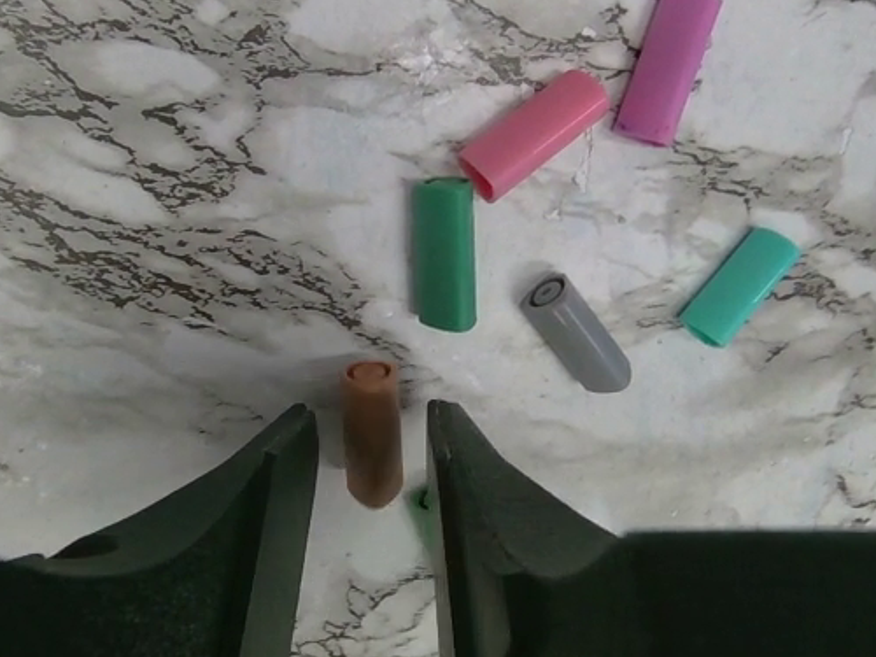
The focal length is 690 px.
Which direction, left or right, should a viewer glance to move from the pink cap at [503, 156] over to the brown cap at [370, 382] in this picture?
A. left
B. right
A
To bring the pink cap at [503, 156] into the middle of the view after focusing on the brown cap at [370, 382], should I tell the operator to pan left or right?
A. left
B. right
B
